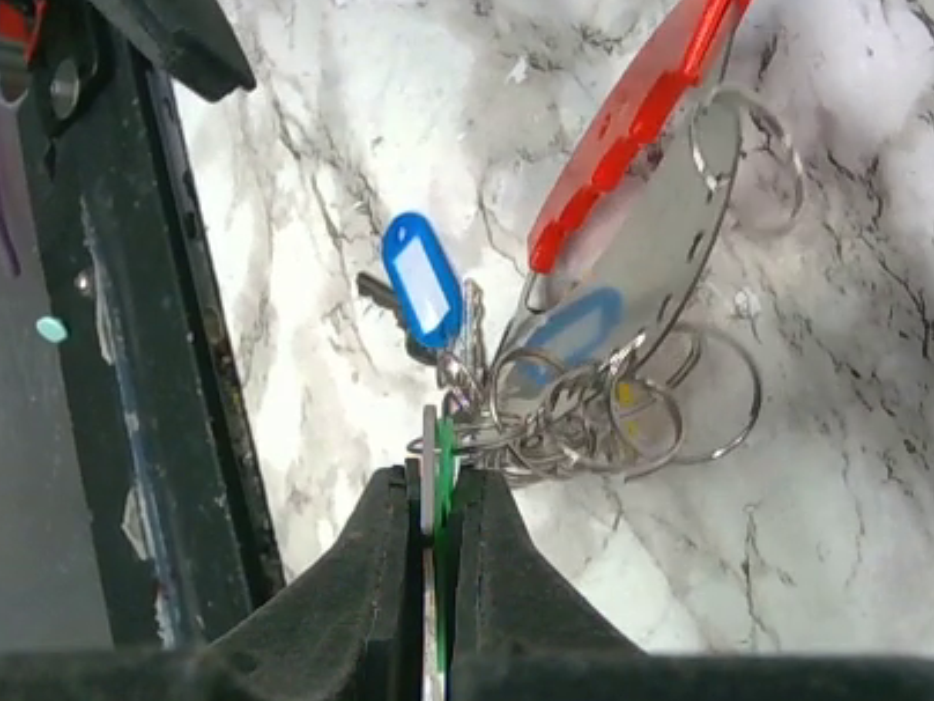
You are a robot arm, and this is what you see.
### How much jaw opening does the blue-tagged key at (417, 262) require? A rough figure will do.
0.02 m

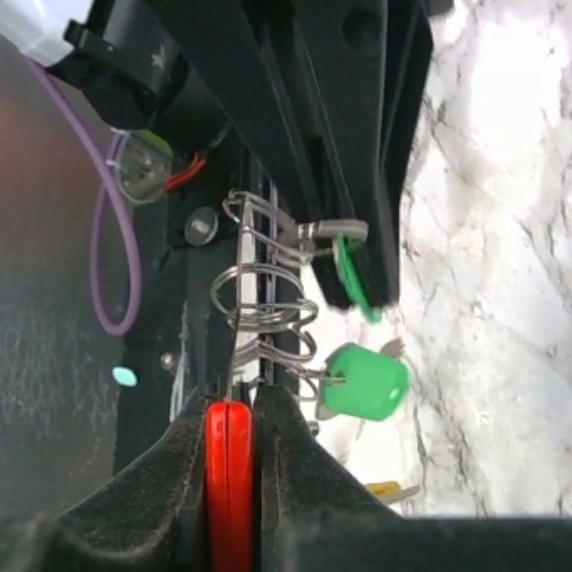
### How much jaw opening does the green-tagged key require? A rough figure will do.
0.02 m

